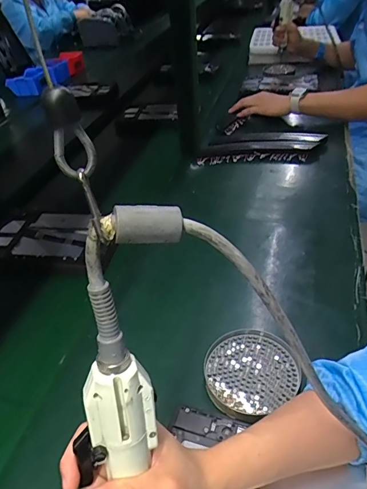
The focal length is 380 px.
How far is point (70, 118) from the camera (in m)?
0.168
